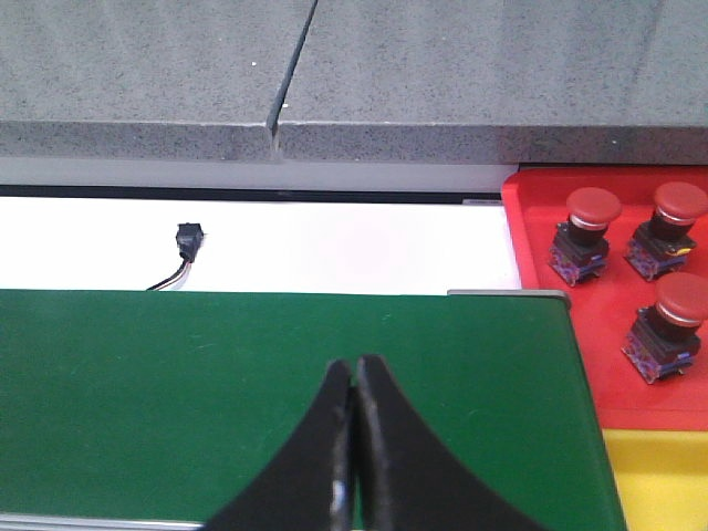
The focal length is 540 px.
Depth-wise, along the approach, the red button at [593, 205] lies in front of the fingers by 11.5 inches.
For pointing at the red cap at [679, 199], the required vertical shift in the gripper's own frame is down.
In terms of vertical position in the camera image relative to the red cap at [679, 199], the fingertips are further down.
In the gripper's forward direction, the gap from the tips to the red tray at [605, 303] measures 11.6 inches.
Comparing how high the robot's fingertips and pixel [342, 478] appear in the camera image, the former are higher.
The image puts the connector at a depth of 19.3 inches.
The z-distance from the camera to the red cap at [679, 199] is 15.8 inches.
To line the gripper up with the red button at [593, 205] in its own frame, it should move 6.8 inches to the right and 1.5 inches down.
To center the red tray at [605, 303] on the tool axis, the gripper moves 7.7 inches to the right and 4.6 inches down.
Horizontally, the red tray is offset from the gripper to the right.
